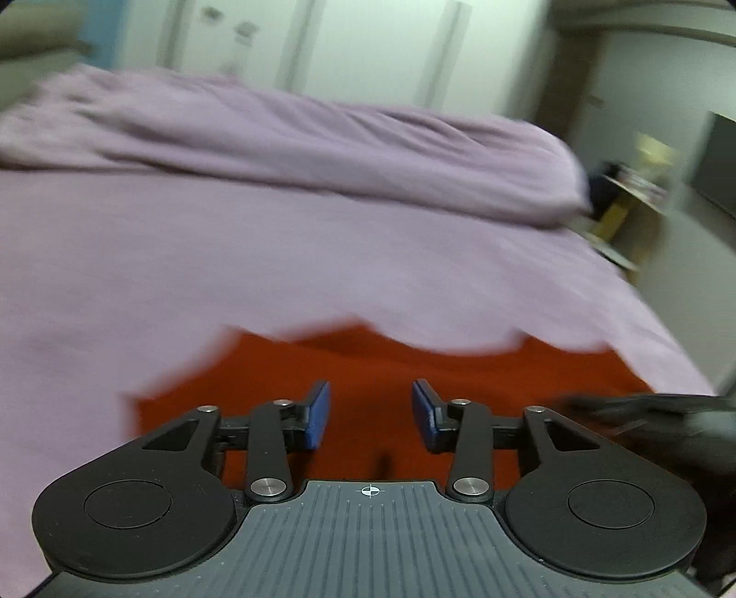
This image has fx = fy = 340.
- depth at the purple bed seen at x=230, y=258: 33.9 cm
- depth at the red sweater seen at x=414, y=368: 25.9 cm
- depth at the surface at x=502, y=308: 39.1 cm
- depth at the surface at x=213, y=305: 27.7 cm
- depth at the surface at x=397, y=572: 4.1 cm
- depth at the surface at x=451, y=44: 151.4 cm
